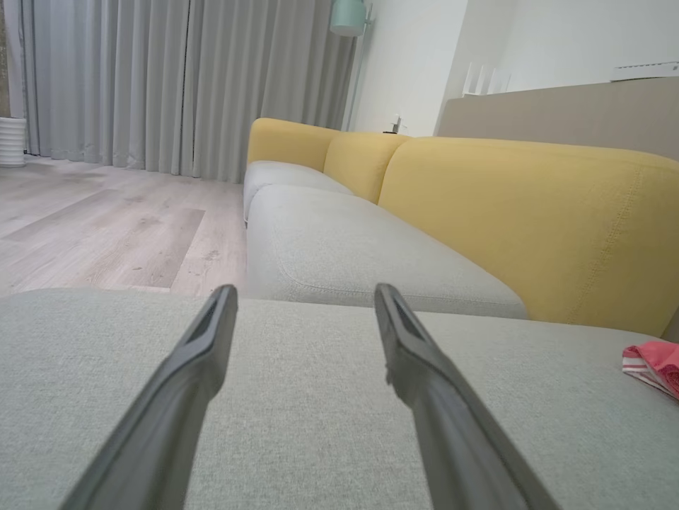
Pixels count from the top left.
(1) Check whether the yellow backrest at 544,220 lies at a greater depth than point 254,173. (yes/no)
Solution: No.
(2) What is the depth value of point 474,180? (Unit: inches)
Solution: I'd say 42.8 in.
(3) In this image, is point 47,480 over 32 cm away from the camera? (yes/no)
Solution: No.
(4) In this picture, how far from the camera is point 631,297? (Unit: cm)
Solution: Estimated at 74.2 cm.
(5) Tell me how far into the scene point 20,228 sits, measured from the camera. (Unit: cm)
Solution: Roughly 135.8 cm from the viewpoint.
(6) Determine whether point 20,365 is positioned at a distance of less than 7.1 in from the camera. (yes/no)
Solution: No.
